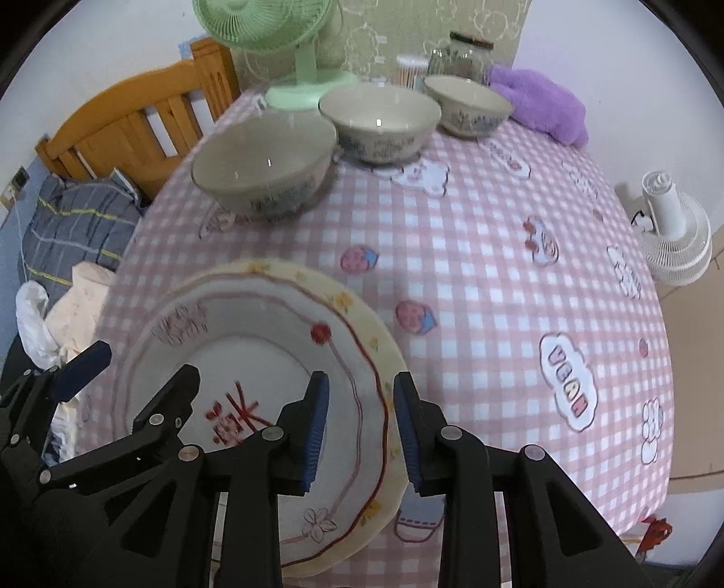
Query: Tell me: the point at (x=563, y=337) or the point at (x=245, y=389), which is nearer the camera?
A: the point at (x=563, y=337)
B: the point at (x=245, y=389)
Result: B
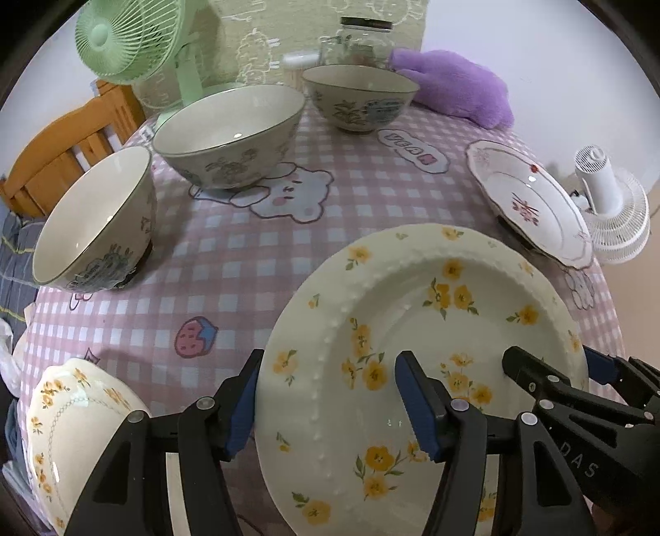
Query: Tell me: the point at (x=525, y=292) or the point at (x=369, y=193), which is nearer the camera?
A: the point at (x=369, y=193)
B: the point at (x=525, y=292)
Result: B
